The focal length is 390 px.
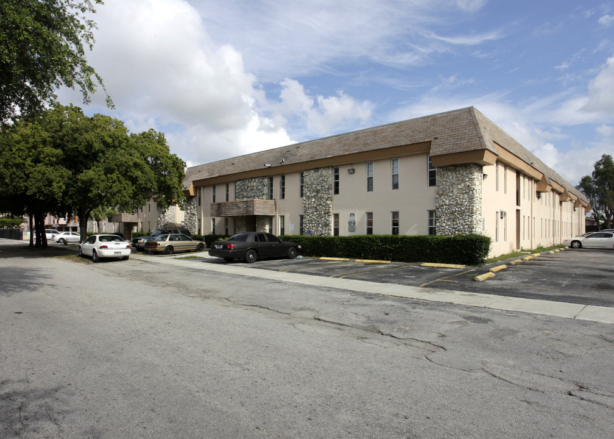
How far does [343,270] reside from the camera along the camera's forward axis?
16062 millimetres

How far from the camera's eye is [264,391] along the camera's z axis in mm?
4176

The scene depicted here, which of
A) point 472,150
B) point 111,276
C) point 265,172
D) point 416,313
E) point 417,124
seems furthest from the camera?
point 265,172

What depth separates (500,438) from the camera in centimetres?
329

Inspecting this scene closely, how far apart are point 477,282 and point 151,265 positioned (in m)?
14.9

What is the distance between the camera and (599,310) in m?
8.36

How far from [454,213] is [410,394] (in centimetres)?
1611

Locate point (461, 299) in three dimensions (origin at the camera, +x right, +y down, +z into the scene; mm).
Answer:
(3853, 1999, 9641)

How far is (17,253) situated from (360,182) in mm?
25393

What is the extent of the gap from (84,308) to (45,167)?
17.3 meters

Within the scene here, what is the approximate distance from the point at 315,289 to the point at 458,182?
36.1 ft

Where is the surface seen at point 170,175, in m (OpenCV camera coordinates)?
(-10.16, -3.30, 28.83)

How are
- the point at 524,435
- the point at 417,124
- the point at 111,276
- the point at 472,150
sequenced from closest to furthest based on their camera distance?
1. the point at 524,435
2. the point at 111,276
3. the point at 472,150
4. the point at 417,124

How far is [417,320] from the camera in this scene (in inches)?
297

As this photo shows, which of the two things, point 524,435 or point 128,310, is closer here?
point 524,435

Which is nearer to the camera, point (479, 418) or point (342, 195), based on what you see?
point (479, 418)

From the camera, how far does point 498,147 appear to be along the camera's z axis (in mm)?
20250

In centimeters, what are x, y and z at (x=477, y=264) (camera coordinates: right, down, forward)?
(748, 197, 1697)

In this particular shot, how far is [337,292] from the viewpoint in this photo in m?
10.8

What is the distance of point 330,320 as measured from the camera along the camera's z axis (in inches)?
298

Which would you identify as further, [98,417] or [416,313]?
[416,313]

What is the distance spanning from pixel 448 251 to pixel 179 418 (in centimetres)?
1611

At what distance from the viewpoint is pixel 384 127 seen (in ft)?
74.1
